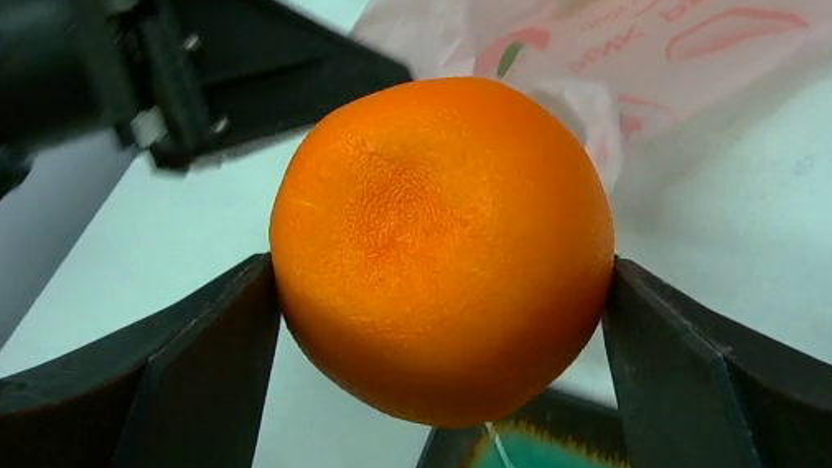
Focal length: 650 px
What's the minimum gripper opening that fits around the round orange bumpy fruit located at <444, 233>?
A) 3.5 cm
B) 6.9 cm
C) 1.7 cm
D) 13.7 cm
B)

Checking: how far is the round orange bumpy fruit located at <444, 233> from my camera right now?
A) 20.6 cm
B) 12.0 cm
B)

